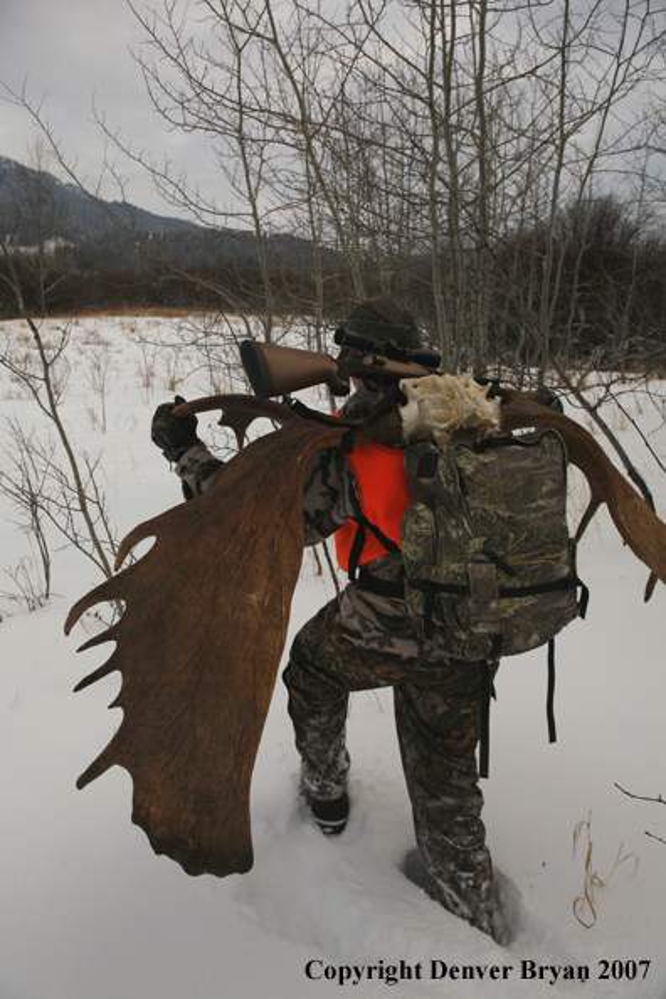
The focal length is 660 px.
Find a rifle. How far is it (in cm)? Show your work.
Pixel: (333, 370)
Edges: (246, 369), (439, 360)
Apparent size = sqrt((439 - 246)**2 + (369 - 360)**2) = 193 px
Physical size ~ 47.1 cm
Distance from the camera = focal length * physical size / apparent size = 660 * 47.1 / 193 = 161.1 cm
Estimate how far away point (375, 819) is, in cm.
197.0
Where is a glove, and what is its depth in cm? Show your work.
Pixel: (174, 431)
Edges: (167, 402), (179, 459)
Apparent size = sqrt((179 - 167)**2 + (459 - 402)**2) = 58 px
Physical size ~ 14.9 cm
Distance from the camera = focal length * physical size / apparent size = 660 * 14.9 / 58 = 169.6 cm
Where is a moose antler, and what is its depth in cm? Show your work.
Pixel: (207, 643)
Edges: (160, 851), (261, 404)
Apparent size = sqrt((261 - 160)**2 + (851 - 404)**2) = 458 px
Physical size ~ 90.0 cm
Distance from the camera = focal length * physical size / apparent size = 660 * 90.0 / 458 = 129.7 cm
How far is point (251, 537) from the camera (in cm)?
136.9
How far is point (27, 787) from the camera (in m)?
1.963
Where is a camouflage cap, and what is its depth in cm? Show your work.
Pixel: (384, 322)
Edges: (350, 311), (421, 338)
Apparent size = sqrt((421 - 350)**2 + (338 - 311)**2) = 76 px
Physical size ~ 21.8 cm
Distance from the camera = focal length * physical size / apparent size = 660 * 21.8 / 76 = 189.3 cm
